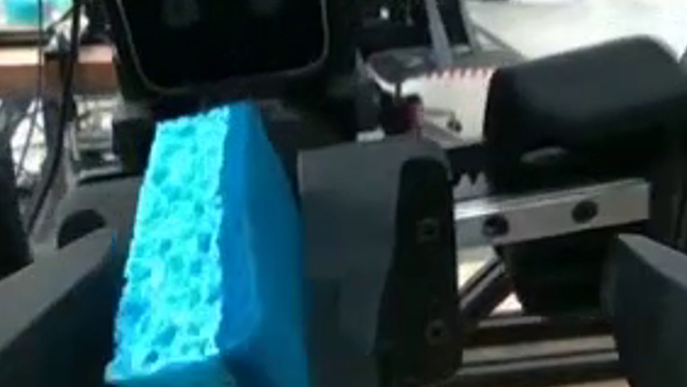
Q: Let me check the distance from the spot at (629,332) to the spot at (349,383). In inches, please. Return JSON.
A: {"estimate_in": 1.7}
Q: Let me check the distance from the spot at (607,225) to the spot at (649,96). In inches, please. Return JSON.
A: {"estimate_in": 1.3}
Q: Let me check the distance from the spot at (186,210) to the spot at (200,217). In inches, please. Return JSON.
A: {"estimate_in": 0.1}
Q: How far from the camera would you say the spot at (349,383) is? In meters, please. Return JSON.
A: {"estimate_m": 0.127}
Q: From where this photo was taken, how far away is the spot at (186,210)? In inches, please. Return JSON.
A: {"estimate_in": 4.0}
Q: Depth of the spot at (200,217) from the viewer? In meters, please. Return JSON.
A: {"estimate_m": 0.099}
